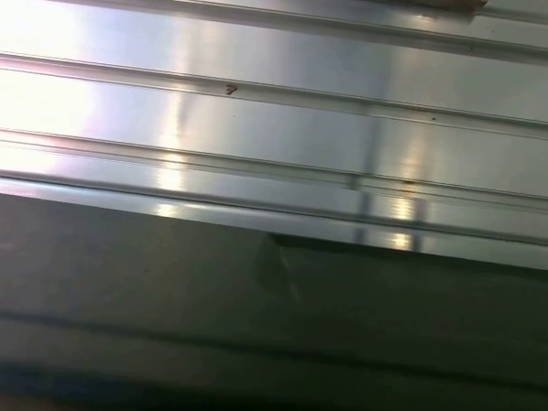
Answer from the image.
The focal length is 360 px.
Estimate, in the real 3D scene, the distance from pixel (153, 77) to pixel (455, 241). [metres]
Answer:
0.188 m or so.
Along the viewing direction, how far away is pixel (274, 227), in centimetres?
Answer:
About 20.0 cm.
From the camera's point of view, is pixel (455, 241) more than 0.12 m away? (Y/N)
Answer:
Y
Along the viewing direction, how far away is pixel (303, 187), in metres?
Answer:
About 0.200 m.
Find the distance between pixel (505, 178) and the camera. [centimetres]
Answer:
The depth is 20.0 cm.
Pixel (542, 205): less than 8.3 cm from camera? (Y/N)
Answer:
N
